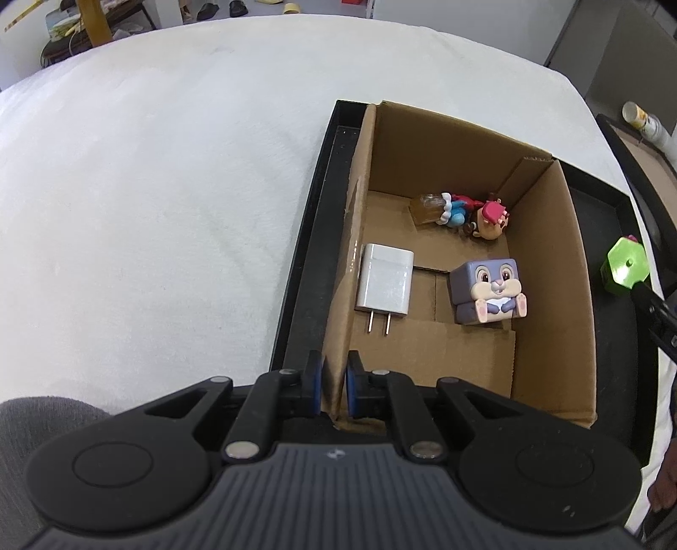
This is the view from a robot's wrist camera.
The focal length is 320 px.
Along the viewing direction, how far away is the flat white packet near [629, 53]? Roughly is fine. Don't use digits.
Not found
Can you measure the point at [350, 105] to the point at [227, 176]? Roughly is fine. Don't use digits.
Fourteen centimetres
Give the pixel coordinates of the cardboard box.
[546, 271]
